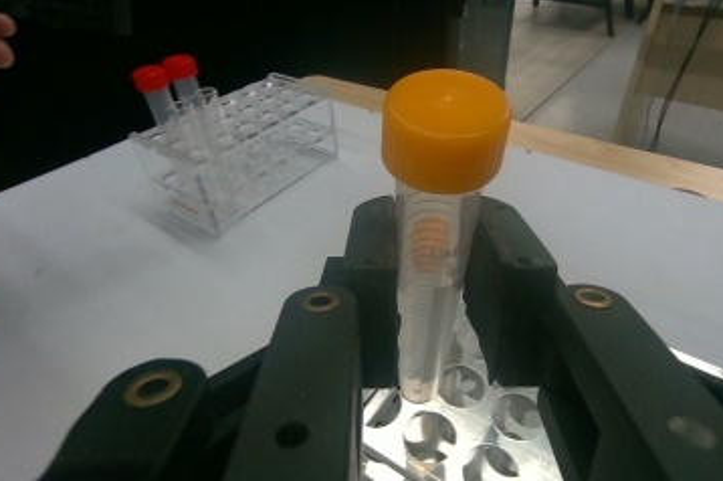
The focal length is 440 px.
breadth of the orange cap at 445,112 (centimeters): 1.9
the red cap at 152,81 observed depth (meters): 0.297
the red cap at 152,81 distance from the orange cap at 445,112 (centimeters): 30.3
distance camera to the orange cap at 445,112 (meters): 0.067
